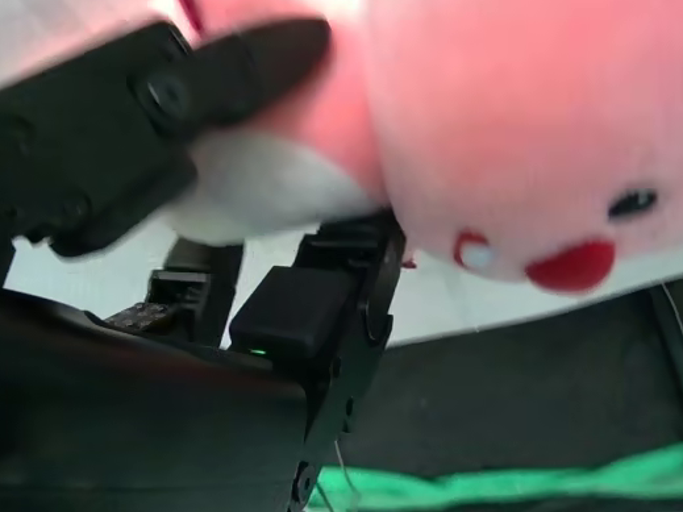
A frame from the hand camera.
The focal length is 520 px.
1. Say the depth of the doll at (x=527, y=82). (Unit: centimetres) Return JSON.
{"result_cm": 8.9}
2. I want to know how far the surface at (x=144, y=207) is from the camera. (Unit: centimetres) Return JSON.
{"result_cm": 8.4}
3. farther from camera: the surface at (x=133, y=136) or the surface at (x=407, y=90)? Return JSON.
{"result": "surface at (x=407, y=90)"}
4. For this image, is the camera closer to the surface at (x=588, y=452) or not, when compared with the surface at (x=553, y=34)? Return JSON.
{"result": false}
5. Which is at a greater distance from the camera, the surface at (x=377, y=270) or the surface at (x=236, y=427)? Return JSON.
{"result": "surface at (x=377, y=270)"}
